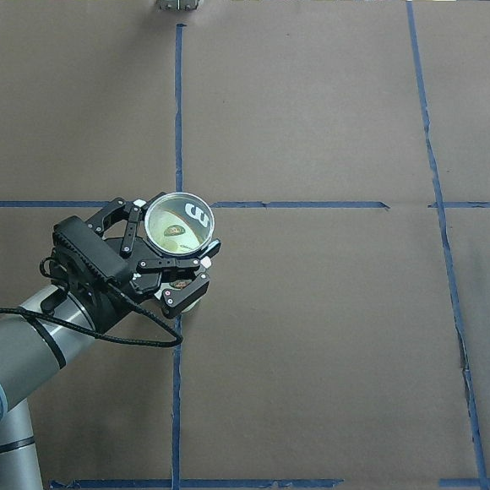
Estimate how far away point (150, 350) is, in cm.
81.7
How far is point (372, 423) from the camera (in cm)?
78.7
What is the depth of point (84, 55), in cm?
99.3
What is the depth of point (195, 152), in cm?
93.3
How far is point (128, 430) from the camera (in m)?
0.781
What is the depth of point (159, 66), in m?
0.986
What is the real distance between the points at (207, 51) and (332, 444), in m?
0.660
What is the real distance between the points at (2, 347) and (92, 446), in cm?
28.1
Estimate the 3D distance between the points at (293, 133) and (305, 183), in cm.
9.1
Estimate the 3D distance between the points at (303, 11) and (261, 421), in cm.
70.8
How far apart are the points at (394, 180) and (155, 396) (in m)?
0.491
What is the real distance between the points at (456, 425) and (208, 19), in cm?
75.9
